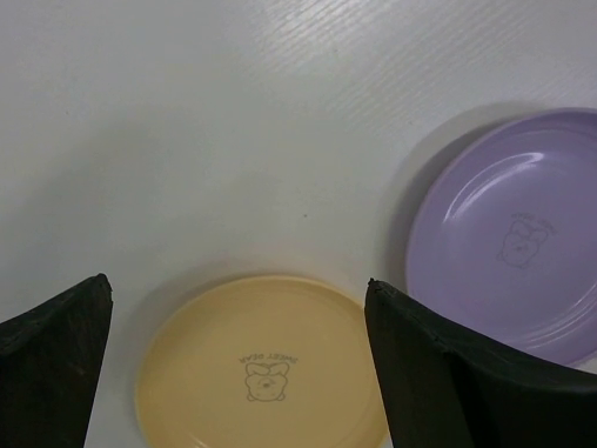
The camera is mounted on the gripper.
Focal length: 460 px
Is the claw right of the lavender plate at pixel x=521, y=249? No.
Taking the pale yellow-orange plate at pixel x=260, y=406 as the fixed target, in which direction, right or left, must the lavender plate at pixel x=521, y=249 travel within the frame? Left.
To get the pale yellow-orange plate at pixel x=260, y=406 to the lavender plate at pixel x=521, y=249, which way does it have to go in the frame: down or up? Up.
